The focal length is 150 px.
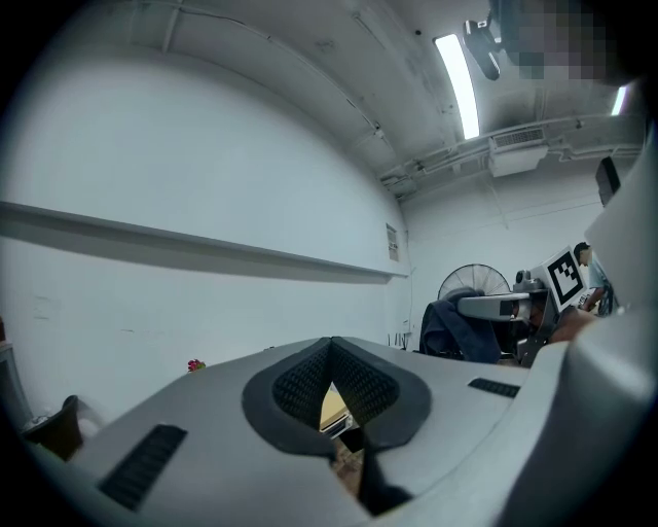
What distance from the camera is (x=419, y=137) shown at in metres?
1.618

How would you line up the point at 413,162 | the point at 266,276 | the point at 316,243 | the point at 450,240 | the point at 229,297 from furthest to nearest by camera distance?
the point at 450,240
the point at 413,162
the point at 316,243
the point at 266,276
the point at 229,297

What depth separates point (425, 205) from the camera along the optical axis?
2528 millimetres

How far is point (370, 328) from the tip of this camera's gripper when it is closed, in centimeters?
192.2

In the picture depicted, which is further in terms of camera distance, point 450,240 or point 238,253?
point 450,240

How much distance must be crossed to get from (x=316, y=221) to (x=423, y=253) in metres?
2.160

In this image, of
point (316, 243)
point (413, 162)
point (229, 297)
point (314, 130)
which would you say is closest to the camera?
point (229, 297)

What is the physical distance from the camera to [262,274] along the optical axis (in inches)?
39.52

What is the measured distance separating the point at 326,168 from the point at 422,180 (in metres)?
2.056

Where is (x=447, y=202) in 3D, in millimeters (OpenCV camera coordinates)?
(2069, -1058, 2216)

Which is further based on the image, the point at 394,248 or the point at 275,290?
the point at 394,248

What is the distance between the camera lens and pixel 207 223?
65.9cm

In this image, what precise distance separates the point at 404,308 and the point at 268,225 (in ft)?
8.028

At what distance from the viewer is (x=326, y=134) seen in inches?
59.92

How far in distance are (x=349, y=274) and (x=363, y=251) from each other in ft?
0.942

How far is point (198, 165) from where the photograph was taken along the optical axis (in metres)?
0.625

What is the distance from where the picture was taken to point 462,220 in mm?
2019

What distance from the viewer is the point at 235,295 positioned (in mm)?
858

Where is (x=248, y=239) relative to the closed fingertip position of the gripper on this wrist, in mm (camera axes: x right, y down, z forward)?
(-464, -186, 702)

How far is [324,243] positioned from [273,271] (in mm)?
447

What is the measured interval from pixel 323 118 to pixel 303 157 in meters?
0.795

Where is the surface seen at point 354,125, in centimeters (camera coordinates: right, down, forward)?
(30.2, -165.9, 148.9)

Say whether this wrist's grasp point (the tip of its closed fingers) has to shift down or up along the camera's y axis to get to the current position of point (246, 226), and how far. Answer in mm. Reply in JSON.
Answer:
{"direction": "up", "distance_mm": 258}

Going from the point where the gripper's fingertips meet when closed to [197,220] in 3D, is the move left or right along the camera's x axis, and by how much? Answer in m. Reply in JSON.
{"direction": "left", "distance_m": 0.665}

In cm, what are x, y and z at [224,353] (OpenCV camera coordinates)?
(-62.2, 54.2, 74.3)

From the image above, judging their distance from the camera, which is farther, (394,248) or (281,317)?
(394,248)

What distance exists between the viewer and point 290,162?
1.098 m
